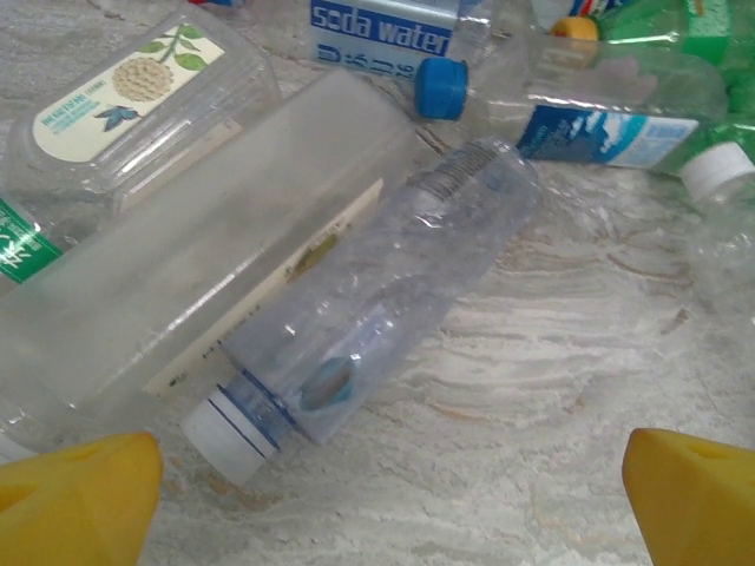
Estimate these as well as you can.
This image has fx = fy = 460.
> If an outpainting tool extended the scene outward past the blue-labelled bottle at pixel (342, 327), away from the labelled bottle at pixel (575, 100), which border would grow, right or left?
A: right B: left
B
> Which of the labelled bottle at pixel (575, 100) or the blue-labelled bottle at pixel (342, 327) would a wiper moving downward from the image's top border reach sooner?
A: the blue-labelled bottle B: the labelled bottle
B
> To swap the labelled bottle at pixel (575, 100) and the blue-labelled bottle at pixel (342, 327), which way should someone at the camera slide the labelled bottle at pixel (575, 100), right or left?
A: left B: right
A
